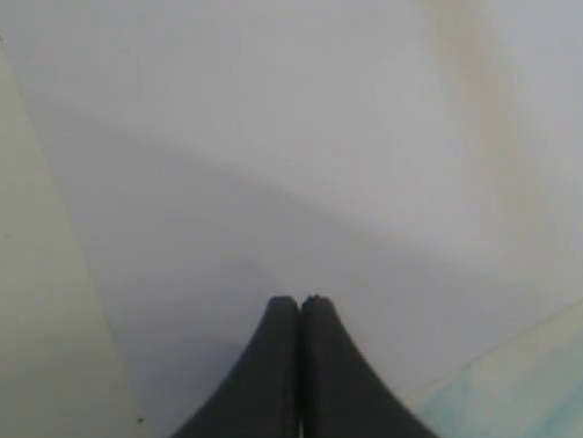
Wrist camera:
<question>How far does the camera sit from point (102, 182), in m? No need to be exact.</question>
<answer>0.14 metres, roughly.</answer>
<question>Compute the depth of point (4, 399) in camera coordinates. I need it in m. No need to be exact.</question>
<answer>Approximately 0.12 metres.</answer>
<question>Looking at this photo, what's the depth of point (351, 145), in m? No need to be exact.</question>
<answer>That's 0.15 metres.</answer>
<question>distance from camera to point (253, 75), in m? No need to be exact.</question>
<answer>It's 0.15 metres away.</answer>
